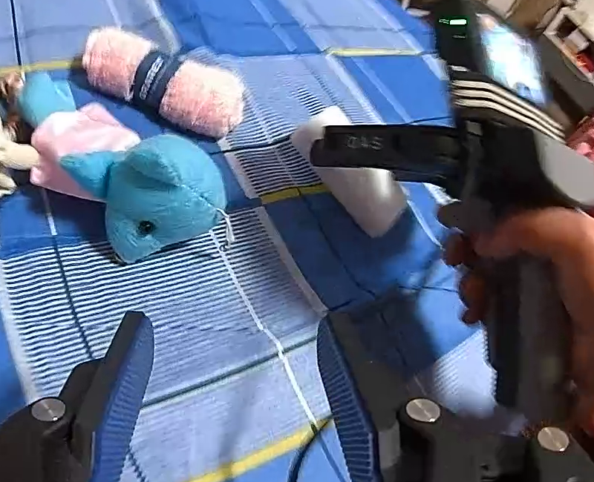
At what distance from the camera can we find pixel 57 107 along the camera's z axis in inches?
9.33

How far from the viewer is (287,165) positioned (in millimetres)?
341

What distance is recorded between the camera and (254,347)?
0.252 metres

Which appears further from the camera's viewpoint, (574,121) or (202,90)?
(574,121)

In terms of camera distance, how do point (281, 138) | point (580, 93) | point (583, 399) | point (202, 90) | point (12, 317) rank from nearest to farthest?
1. point (583, 399)
2. point (12, 317)
3. point (202, 90)
4. point (281, 138)
5. point (580, 93)

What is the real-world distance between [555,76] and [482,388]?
240.9 centimetres

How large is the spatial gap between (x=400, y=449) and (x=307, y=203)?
0.259 m

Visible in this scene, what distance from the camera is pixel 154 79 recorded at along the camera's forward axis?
0.296m

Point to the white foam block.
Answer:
(352, 176)

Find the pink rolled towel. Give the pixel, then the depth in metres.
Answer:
[162, 84], 0.297 metres

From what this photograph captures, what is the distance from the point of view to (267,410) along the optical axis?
0.235m

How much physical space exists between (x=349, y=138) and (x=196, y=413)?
0.165 m

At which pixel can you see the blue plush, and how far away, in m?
(162, 202), 0.218 m

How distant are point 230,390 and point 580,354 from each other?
0.175 metres

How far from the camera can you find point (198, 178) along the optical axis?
22.5 centimetres

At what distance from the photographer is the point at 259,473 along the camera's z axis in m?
0.215

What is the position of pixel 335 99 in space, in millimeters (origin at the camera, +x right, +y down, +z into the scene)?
(38, -131, 411)

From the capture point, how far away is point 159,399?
8.44 inches

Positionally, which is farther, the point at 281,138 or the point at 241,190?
the point at 281,138

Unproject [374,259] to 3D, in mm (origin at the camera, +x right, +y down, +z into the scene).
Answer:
(56, 13, 325)
